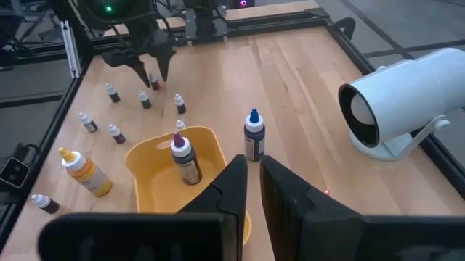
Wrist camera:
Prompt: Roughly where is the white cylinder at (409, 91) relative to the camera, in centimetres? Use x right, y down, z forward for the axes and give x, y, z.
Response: [23.9, -5.1, 31.5]

